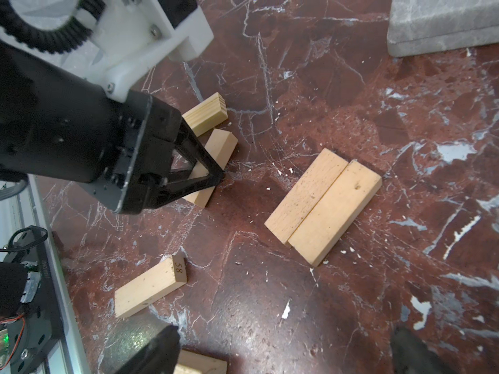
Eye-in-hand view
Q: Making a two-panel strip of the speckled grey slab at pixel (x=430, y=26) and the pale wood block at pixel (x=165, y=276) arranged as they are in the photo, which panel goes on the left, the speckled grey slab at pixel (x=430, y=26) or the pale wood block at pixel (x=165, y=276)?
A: The pale wood block.
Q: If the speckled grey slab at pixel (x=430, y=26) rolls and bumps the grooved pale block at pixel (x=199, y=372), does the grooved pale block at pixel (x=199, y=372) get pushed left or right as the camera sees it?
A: Left.
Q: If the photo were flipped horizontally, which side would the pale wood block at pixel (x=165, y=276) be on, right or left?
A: Right.
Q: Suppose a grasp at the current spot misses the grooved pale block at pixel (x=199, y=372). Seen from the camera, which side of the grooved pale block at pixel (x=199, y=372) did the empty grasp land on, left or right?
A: Right.
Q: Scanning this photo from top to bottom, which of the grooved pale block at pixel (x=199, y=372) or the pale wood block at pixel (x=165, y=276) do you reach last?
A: The grooved pale block.
